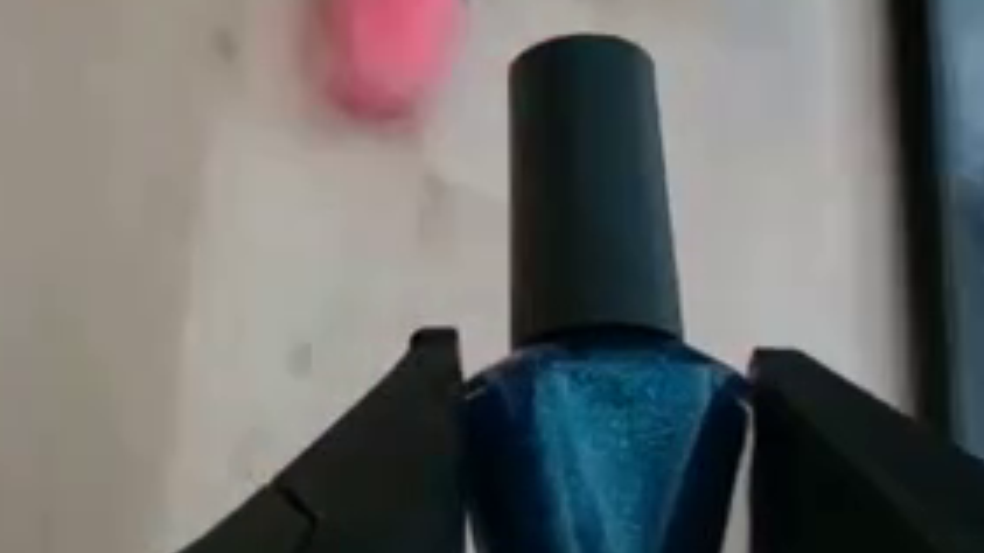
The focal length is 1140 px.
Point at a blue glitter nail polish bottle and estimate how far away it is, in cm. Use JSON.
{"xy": [607, 418], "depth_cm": 9.0}
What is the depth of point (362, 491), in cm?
7.3
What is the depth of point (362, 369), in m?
0.192
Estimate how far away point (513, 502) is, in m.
0.089
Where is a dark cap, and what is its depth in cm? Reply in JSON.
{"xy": [593, 225], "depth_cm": 10.2}
